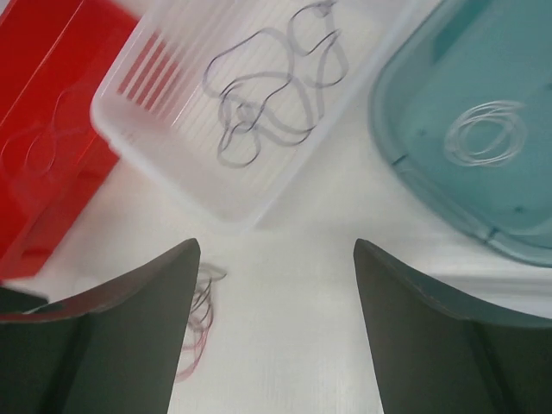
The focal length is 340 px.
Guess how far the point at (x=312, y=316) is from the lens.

39.8 cm

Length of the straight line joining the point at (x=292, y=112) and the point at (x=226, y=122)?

9.3 cm

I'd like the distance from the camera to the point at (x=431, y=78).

38.5 cm

